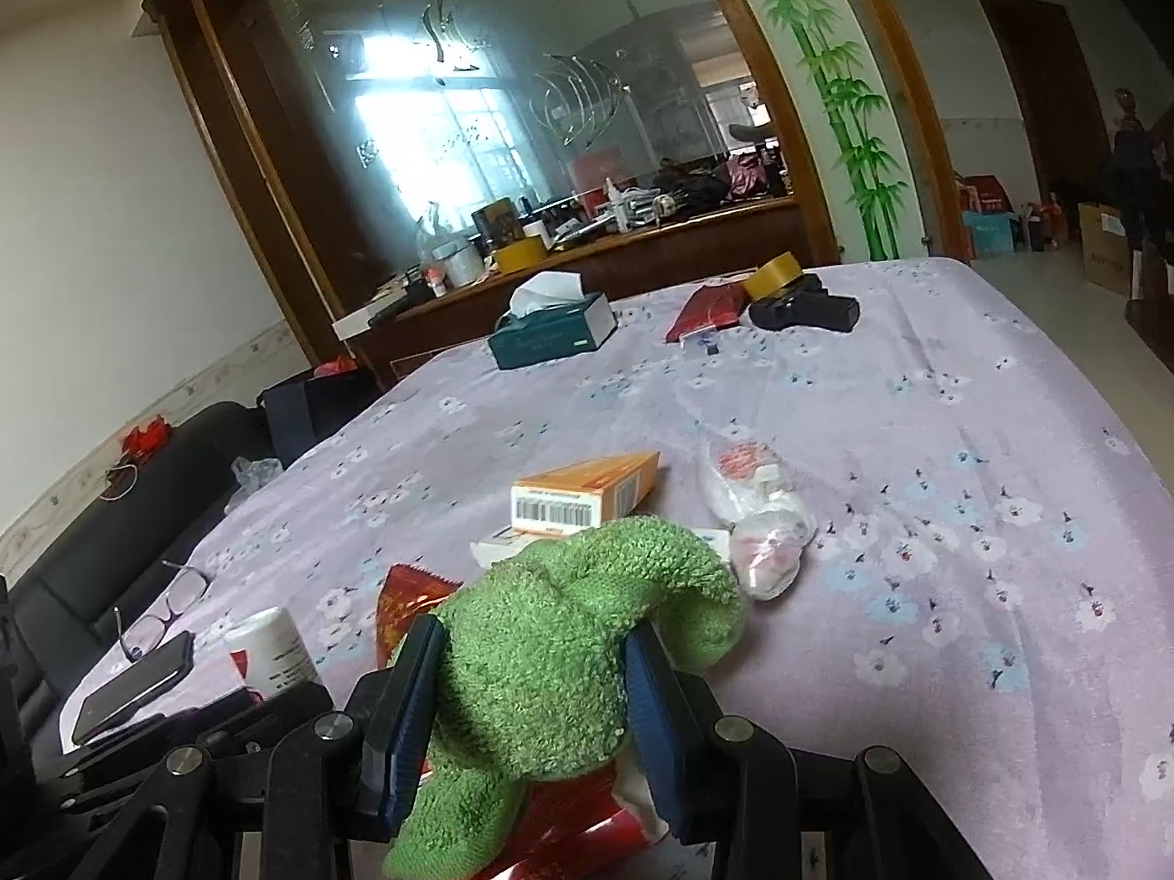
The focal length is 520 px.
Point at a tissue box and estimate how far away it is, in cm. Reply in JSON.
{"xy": [567, 329], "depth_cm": 59.7}
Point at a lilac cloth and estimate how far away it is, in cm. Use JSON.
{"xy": [916, 597], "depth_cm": 16.4}
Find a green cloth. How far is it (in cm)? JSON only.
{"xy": [530, 674], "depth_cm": 10.3}
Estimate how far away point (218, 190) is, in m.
1.340
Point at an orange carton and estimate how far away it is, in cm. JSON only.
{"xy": [590, 492], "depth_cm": 22.8}
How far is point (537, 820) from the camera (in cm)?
13.3
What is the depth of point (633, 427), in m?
0.394
